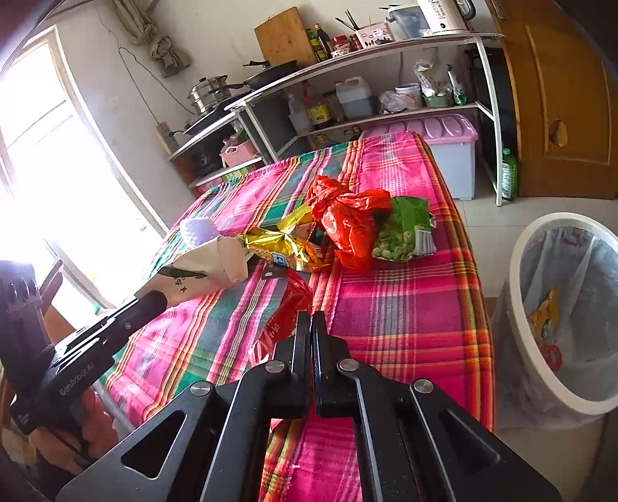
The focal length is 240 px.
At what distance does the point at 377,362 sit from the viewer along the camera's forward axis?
139mm

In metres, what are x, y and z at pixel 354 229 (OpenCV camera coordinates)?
(0.037, -0.024, 0.183)

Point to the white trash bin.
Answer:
(518, 309)

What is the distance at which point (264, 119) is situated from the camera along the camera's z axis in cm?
99.1

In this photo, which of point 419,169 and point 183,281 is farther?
point 419,169

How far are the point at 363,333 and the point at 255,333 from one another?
0.310ft

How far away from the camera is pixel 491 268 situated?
2.065 ft

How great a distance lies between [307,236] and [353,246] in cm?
7.2

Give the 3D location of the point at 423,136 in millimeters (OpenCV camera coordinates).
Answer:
(468, -498, 780)

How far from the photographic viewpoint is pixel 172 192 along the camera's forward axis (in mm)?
1317

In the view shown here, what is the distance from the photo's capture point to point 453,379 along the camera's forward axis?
108 mm

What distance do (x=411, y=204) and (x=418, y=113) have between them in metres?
1.03

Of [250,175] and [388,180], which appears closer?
[388,180]

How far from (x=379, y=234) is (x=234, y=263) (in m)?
0.12

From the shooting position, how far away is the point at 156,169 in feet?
3.89

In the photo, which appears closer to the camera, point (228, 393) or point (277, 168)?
point (228, 393)

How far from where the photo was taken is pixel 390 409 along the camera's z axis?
0.06 metres

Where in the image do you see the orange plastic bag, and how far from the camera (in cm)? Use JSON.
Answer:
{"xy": [347, 220], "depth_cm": 19.0}

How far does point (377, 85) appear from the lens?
37.23 inches
